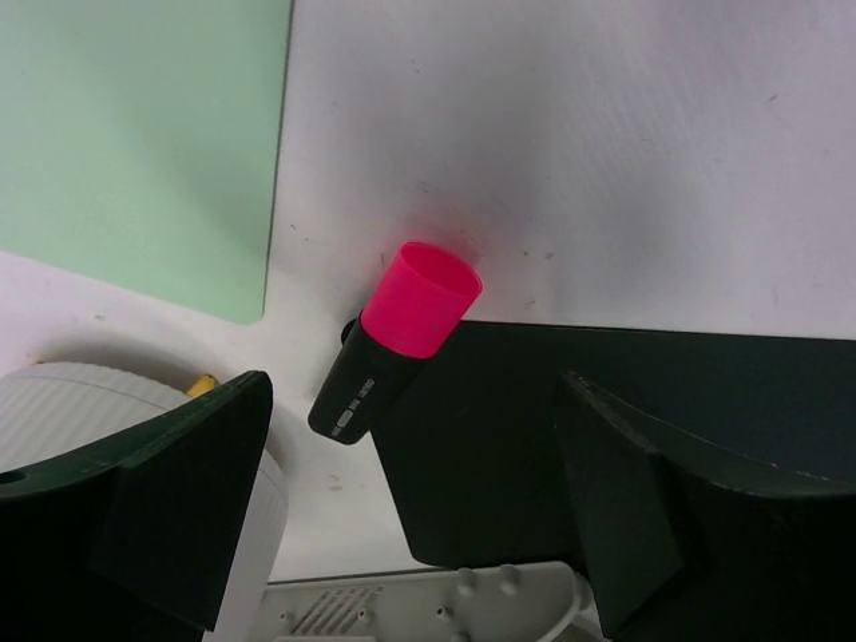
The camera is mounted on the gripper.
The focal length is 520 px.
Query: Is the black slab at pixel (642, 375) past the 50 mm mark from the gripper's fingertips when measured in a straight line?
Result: Yes.
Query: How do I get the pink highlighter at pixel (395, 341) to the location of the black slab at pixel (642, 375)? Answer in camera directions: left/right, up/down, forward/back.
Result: 83 mm right, 12 mm down, 17 mm forward.
